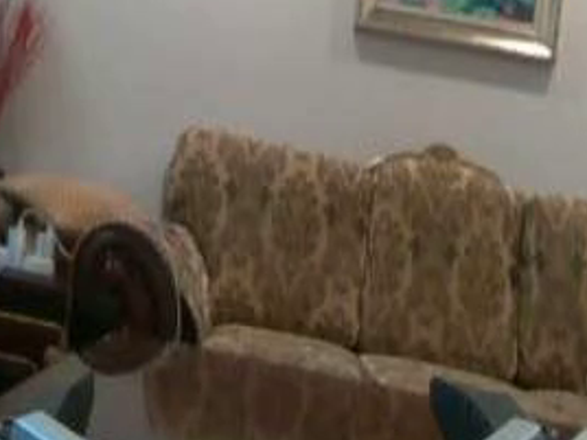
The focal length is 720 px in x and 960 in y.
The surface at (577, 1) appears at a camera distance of 2.9 m.
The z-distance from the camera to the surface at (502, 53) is 2.9 m.
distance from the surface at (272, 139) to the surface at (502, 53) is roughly 1.0 m
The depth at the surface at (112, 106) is 2.9 m.
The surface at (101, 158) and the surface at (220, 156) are 0.6 m apart.
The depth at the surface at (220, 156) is 2.6 m.
